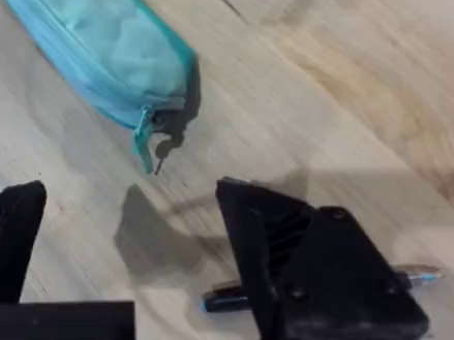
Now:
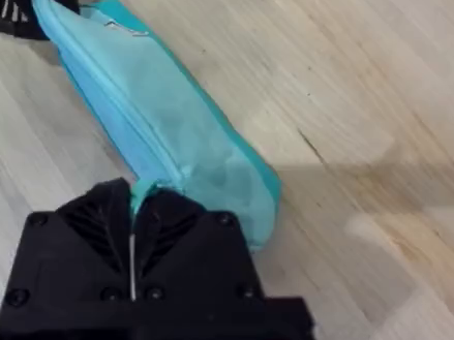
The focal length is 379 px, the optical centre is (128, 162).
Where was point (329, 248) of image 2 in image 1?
[254, 101]
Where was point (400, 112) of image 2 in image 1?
out of view
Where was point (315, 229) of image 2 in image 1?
[239, 85]
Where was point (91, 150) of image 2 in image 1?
[26, 53]
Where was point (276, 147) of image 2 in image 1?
[194, 11]
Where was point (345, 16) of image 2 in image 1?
out of view
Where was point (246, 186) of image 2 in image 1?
[156, 38]
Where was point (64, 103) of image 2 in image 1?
out of view
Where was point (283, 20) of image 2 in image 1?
out of view
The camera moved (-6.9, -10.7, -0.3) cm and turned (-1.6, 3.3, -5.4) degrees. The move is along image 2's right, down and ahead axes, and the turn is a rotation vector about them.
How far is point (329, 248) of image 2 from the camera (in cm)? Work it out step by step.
In image 1: (254, 101)
Lens distortion: small
Corrected for the turn = (254, 101) rotated by (1.6, -3.3, 5.4) degrees = (236, 102)
Shift in y = 102 - 248 = -146 px
Pixels from centre = 102 - 162 = -60 px
Depth = (focal length * move down - pixels from centre * move ahead) / shift = (379 * (-10.7) - (-60) * (-0.3)) / (-146) = (-4055.3 - 18) / (-146) = -4073.3 / (-146) = 27.9 cm
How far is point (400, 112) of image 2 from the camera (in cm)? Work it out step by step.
In image 1: out of view, so can't triangulate
Depth ≈ 26.5 cm
